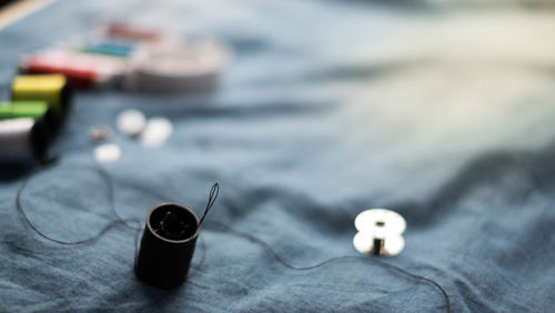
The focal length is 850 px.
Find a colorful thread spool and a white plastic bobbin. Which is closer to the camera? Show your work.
Colorful thread spool: pixel (43, 91), depth ≈ 40.7 cm
White plastic bobbin: pixel (380, 232), depth ≈ 35.3 cm
Comparison: 35.3 < 40.7
Answer: white plastic bobbin
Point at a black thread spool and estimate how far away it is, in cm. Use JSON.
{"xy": [167, 245], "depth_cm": 31.7}
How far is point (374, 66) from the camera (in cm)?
47.8
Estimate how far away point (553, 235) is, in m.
0.36
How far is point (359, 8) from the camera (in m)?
0.55
